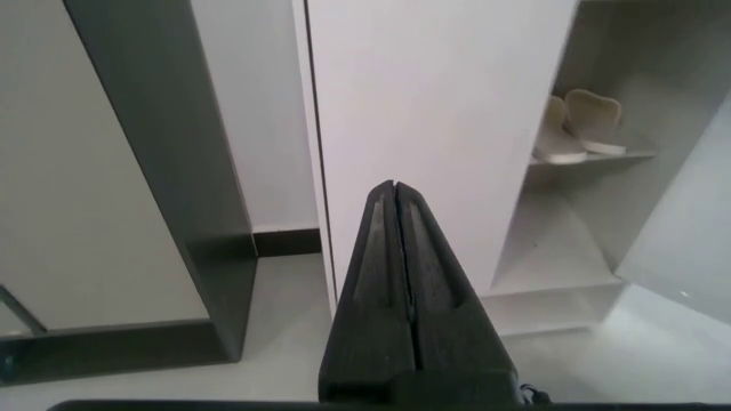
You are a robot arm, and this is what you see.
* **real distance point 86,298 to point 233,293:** 7.6 in
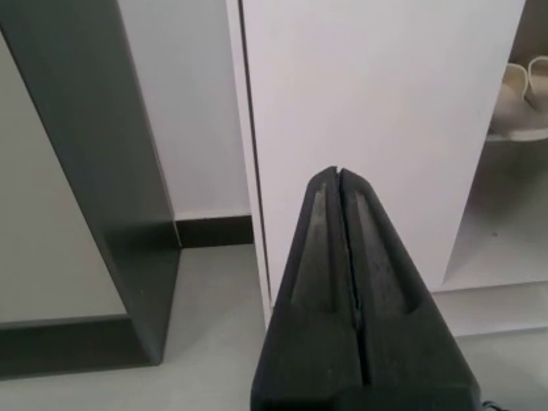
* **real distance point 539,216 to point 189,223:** 22.4 in
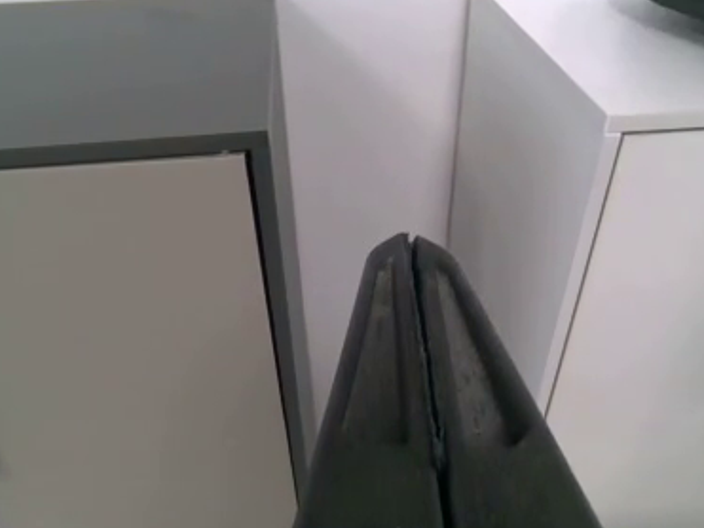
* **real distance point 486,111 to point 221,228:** 10.0 in
